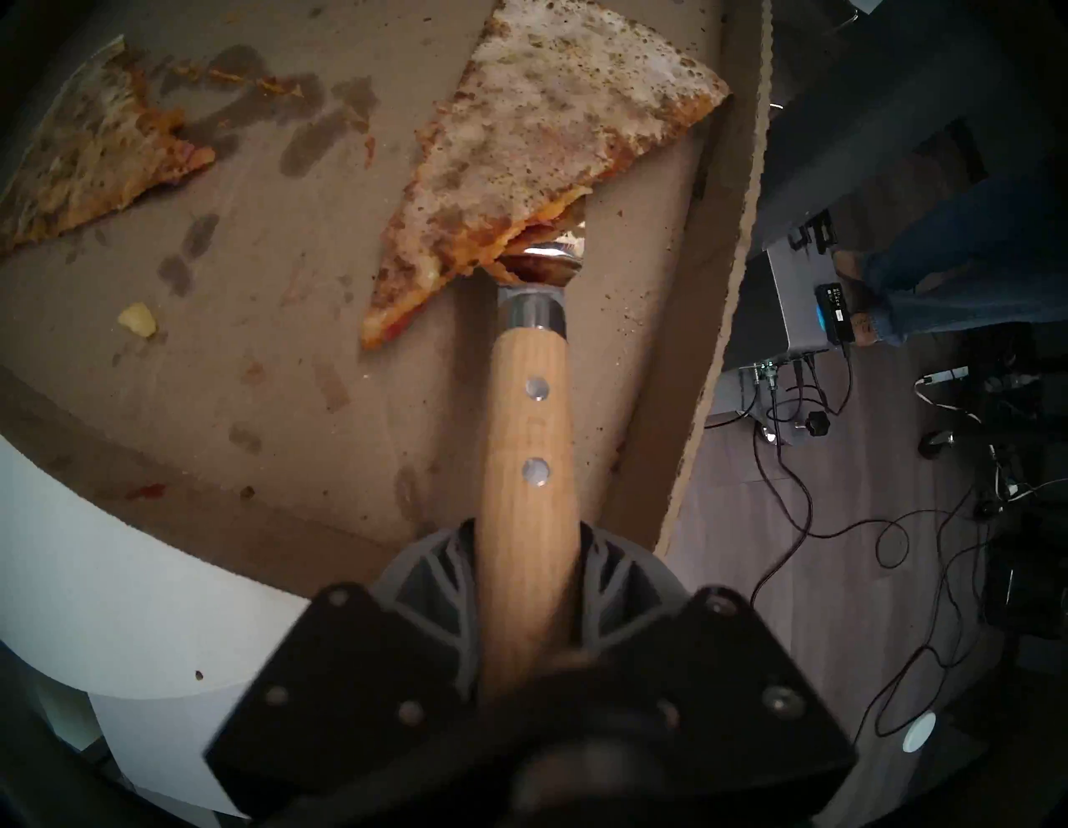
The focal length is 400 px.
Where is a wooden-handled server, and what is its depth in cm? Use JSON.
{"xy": [528, 510], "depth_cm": 10.4}
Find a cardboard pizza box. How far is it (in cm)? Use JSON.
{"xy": [287, 455], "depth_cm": 15.9}
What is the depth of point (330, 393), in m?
0.163
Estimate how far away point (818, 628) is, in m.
0.972
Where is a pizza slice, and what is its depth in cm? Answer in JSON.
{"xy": [569, 90], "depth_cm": 15.9}
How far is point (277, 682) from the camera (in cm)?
5.5
